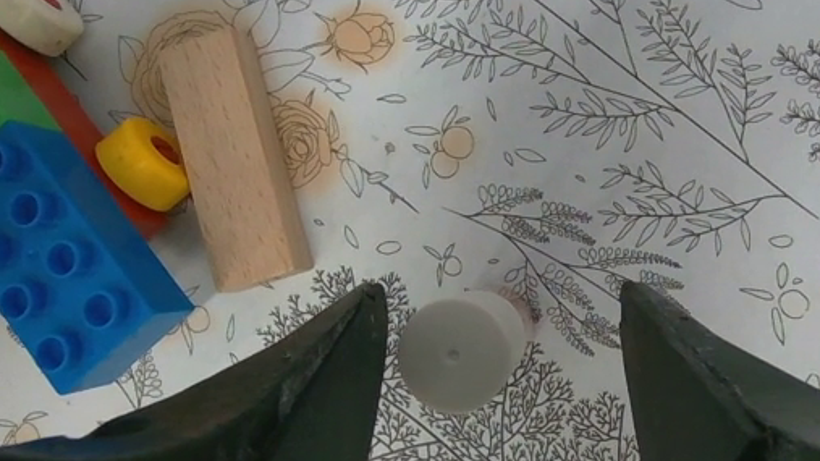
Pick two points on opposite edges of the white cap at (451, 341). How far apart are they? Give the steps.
Actual size: about 2.2 cm
Endpoints: (413, 316), (506, 378)
Size in the image = sqrt((506 - 413)^2 + (378 - 316)^2) = 112 px
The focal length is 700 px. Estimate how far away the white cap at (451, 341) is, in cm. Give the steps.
Depth = focal length * actual size / size in the image = 700 * 2.2 / 112 = 13.8 cm
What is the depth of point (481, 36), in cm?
21.0
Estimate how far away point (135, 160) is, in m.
0.194
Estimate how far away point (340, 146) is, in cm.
21.3
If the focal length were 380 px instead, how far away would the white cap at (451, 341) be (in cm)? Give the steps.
Depth = focal length * actual size / size in the image = 380 * 2.2 / 112 = 7.5 cm
